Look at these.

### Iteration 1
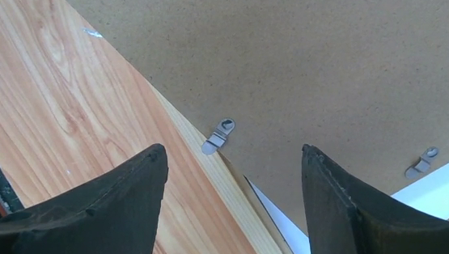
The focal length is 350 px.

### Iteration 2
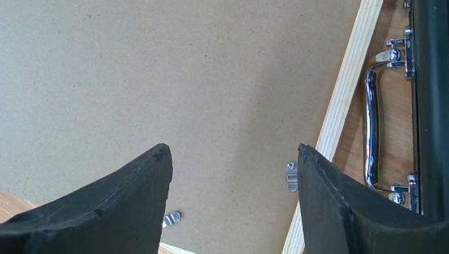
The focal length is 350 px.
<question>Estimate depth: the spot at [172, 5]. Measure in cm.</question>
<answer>28.4</answer>
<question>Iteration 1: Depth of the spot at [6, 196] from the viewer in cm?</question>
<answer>25.7</answer>
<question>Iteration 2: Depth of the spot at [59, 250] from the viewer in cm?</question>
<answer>6.6</answer>
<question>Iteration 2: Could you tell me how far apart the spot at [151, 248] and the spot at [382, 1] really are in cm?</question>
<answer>22.2</answer>
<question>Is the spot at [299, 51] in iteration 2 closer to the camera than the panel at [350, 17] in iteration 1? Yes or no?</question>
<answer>No.</answer>
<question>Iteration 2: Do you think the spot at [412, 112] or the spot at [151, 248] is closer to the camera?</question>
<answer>spot at [151, 248]</answer>
